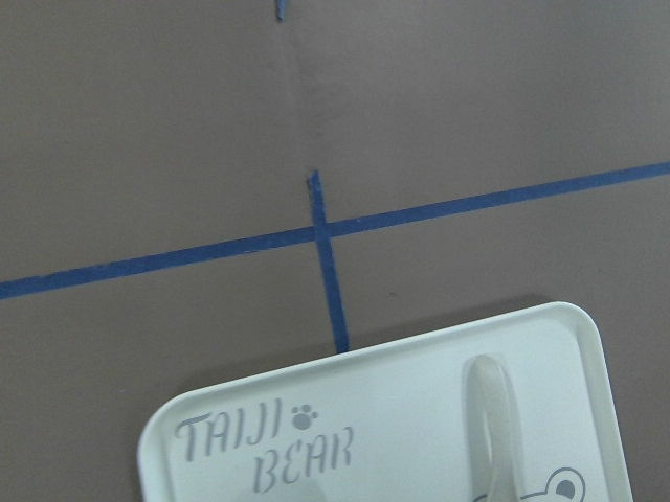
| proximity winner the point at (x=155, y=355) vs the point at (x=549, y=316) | point at (x=155, y=355) |
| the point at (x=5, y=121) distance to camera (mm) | 293 |
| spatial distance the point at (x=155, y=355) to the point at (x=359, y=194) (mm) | 171 |
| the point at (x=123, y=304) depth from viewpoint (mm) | 301 |
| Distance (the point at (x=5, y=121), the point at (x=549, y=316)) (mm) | 389 |
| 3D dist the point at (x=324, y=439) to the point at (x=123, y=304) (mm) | 155 |
